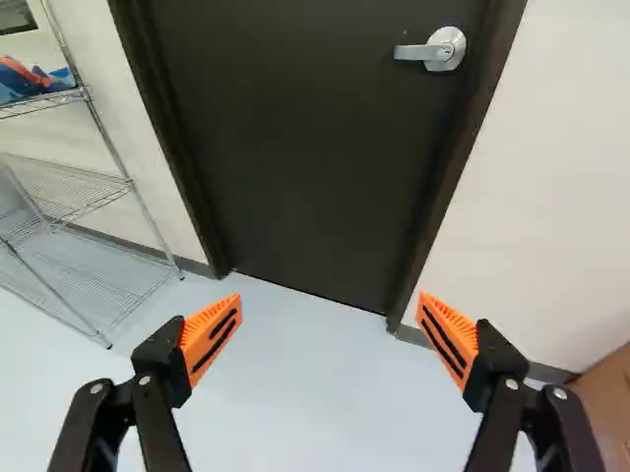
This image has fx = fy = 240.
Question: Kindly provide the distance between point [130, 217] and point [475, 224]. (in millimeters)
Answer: 1527

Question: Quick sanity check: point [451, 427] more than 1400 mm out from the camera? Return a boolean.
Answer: false

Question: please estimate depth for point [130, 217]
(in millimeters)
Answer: 1210

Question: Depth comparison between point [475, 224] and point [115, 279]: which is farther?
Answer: point [115, 279]

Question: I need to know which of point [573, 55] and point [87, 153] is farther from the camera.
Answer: point [87, 153]

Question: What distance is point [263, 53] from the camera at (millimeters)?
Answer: 625

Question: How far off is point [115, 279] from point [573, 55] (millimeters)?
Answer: 1858

